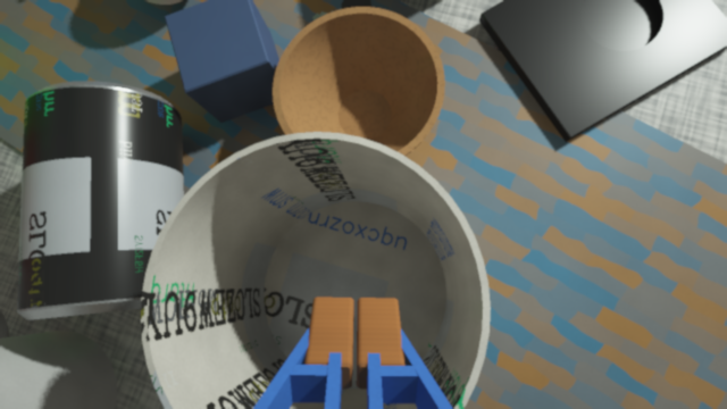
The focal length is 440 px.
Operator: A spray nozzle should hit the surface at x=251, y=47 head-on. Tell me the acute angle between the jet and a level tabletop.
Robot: about 90 degrees
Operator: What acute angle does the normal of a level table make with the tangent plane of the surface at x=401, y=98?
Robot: about 42 degrees
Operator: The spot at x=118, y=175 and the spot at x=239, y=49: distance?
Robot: about 9cm
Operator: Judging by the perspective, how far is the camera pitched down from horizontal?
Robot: about 79 degrees
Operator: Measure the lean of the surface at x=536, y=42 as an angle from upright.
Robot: about 90 degrees
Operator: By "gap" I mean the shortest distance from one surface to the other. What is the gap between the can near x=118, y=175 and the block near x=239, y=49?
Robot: about 1cm
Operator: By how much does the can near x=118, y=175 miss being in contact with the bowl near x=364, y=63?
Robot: about 6cm
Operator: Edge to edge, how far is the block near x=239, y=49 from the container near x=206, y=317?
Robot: about 7cm
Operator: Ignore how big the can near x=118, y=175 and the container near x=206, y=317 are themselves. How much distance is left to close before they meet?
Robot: about 3cm
